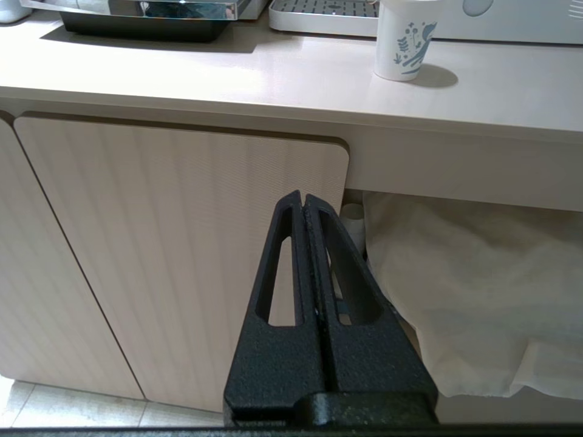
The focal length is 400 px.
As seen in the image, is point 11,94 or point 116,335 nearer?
point 11,94

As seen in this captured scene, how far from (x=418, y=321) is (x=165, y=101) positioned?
572mm

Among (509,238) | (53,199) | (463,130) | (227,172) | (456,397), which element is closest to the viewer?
(463,130)

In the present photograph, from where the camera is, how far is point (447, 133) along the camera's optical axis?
41.9 cm

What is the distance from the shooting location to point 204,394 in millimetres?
932

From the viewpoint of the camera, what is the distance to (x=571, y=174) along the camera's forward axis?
1.445 feet

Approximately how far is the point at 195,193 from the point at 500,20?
477mm

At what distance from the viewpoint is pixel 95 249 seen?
0.60 meters

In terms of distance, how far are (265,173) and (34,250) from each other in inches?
16.86

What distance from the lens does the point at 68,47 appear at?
51.6 centimetres

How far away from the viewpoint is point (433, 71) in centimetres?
49.8

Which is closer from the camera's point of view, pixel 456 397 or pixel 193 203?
pixel 193 203

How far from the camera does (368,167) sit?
0.47 m

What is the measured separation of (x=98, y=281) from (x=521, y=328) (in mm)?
765

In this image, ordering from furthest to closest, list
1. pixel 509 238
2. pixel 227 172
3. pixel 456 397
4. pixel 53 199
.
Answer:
pixel 456 397, pixel 509 238, pixel 53 199, pixel 227 172

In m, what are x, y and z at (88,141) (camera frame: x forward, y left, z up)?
(0.461, 0.243, 0.092)

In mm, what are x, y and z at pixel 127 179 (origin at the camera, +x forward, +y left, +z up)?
(494, 208, 50)

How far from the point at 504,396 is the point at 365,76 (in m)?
0.65

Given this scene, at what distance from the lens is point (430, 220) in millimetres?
734

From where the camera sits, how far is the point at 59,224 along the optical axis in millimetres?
568

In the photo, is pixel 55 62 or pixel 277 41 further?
pixel 277 41

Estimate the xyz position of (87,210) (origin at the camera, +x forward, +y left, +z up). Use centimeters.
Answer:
(54.2, 28.8, 1.1)

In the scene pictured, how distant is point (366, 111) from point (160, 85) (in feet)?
0.76
